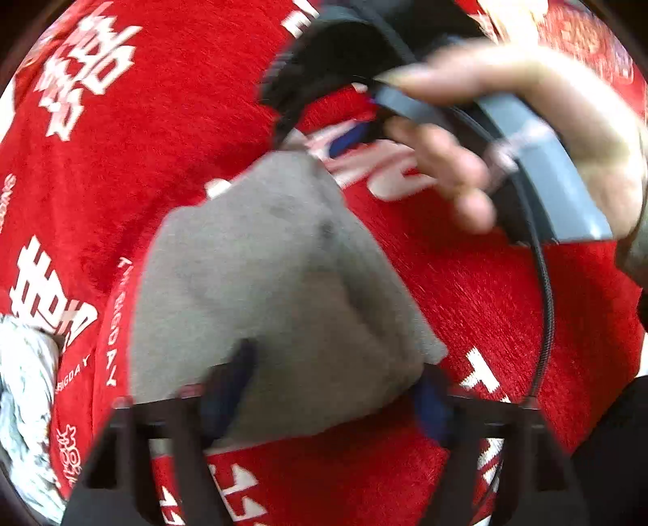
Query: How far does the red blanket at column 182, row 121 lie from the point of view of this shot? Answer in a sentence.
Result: The red blanket at column 182, row 121 appears at a camera distance of 26.5 centimeters.
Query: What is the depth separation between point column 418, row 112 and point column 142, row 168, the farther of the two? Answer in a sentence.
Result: Seen from the camera, point column 142, row 168 lies further off than point column 418, row 112 by about 19.3 centimeters.
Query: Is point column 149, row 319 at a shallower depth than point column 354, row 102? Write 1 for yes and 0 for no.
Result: 1
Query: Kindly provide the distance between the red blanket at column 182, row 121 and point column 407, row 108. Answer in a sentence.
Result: Between the red blanket at column 182, row 121 and point column 407, row 108, the distance is 33.3 centimeters.
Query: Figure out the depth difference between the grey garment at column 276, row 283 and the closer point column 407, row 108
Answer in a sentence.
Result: The camera's distance to the grey garment at column 276, row 283 is greater than its distance to point column 407, row 108 by 8.3 centimeters.
